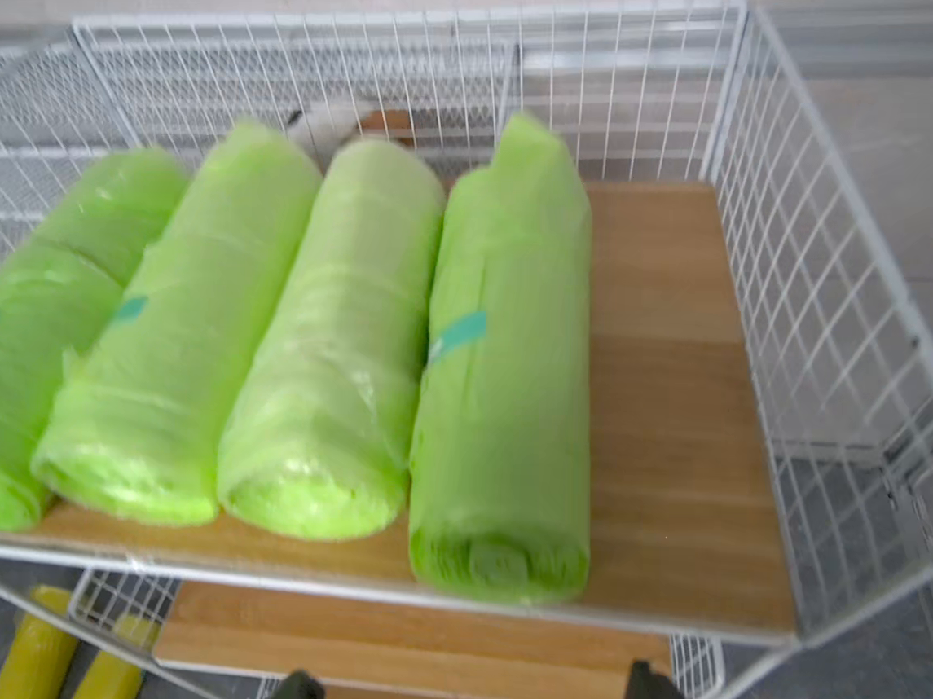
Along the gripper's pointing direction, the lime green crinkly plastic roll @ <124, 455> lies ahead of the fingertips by 2.3 inches.
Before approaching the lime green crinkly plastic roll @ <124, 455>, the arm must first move 3.8 inches to the left and 0.3 inches up.
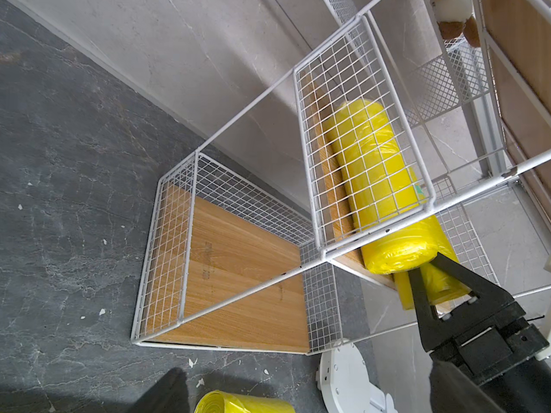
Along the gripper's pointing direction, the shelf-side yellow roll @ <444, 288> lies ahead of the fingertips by 4.2 inches.
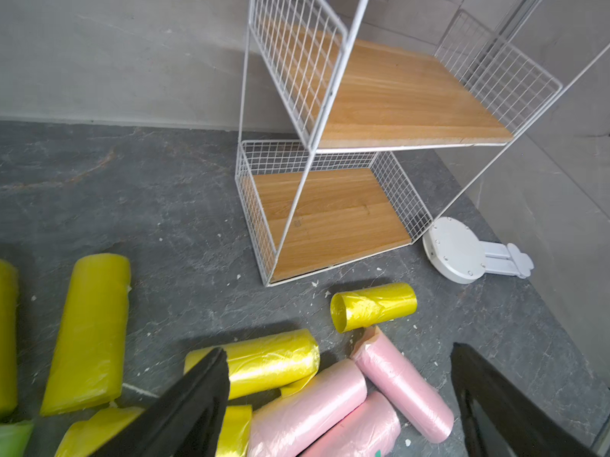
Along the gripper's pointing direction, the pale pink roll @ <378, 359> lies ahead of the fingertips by 6.1 inches.
